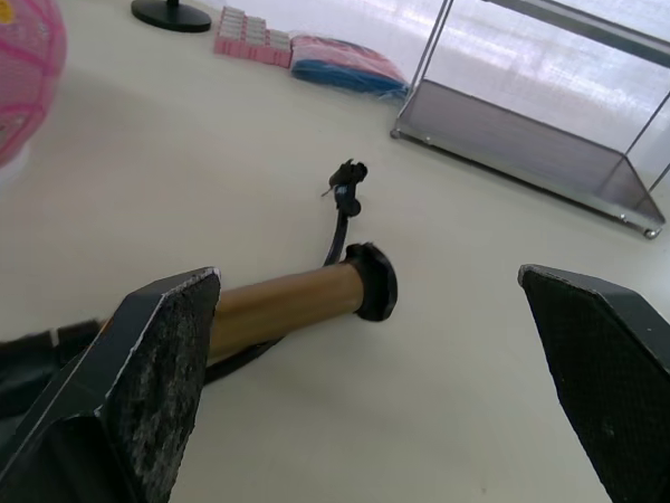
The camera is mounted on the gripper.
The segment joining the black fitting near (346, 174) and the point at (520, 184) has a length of 26.6cm.
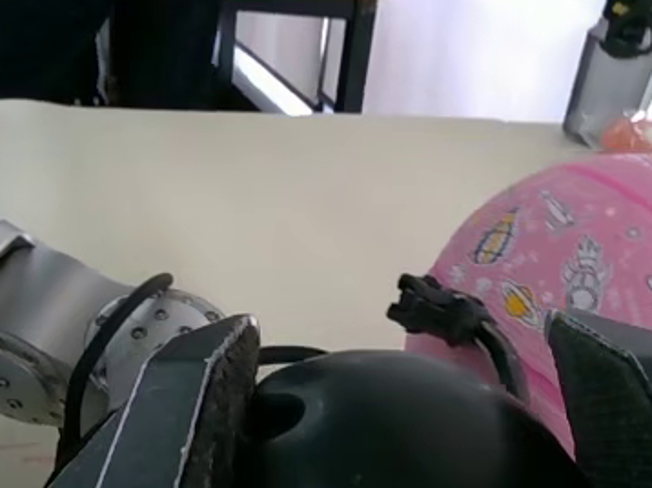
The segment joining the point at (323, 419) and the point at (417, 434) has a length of 1.1cm.
